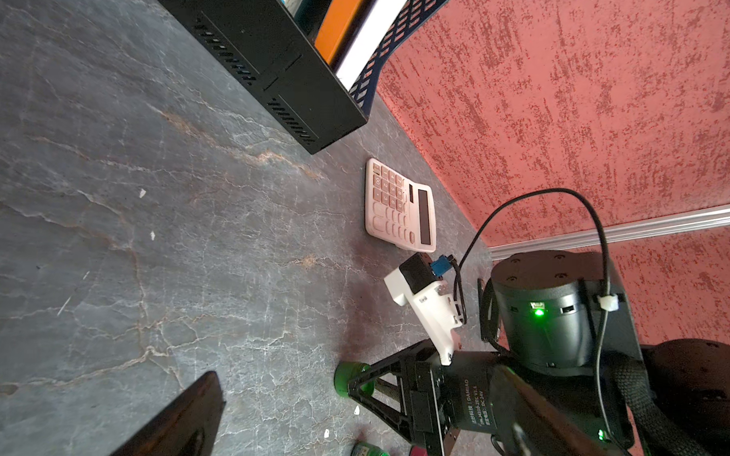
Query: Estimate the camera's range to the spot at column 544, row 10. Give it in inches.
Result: 16.0 in or so.
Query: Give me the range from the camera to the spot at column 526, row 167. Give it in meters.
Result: Its depth is about 0.649 m.
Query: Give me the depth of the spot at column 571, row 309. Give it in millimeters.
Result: Roughly 170 mm from the viewpoint.
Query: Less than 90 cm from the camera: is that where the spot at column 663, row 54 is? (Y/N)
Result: Y
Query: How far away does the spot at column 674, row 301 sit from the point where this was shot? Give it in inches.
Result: Depth: 26.4 in.
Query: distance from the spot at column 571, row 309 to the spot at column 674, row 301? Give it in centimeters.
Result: I get 79.7 cm.
